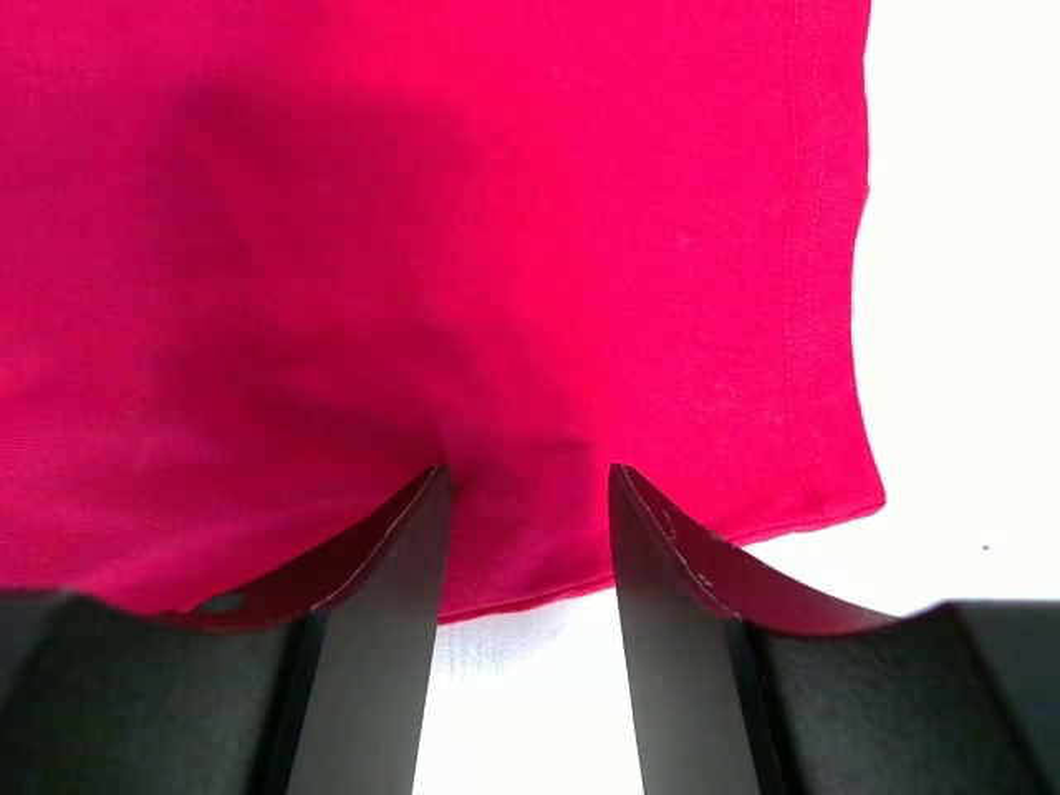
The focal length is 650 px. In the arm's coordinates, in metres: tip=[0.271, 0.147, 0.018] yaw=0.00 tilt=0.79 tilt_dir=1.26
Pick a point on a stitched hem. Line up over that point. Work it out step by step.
Stitched hem: pixel (837, 298)
Where the gripper would land: (518, 475)
Gap right in the picture ≈ 0.093 m
Gap up in the picture ≈ 0.042 m
Picture right, in the arm's axes = (cos(yaw), sin(yaw)) = (cos(0.00), sin(0.00)) = (1.000, 0.000)
Picture up, in the arm's axes = (-sin(yaw), cos(yaw)) = (0.000, 1.000)
Move = gap right * picture right + gap up * picture up = 0.093 * (1.000, 0.000) + 0.042 * (0.000, 1.000) = (0.093, 0.042) m
New position = tip + move = (0.271, 0.147) + (0.093, 0.042) = (0.364, 0.189) m
Length of the move = sqrt(0.093^2 + 0.042^2) = 0.102 m
Lined up already (within 0.02 m)? 0.102 >= 0.02, so no
